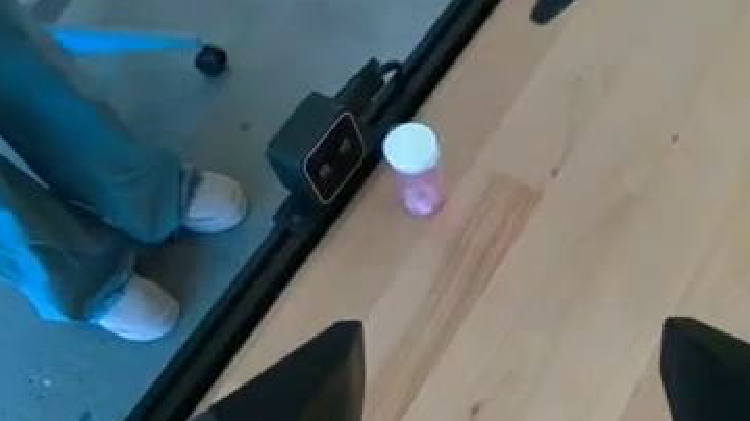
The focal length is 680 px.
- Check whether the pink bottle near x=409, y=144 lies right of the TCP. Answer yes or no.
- No
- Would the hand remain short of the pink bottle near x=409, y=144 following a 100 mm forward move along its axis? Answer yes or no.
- Yes
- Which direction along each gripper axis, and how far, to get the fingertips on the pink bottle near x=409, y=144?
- 38 mm left, 24 mm down, 246 mm forward
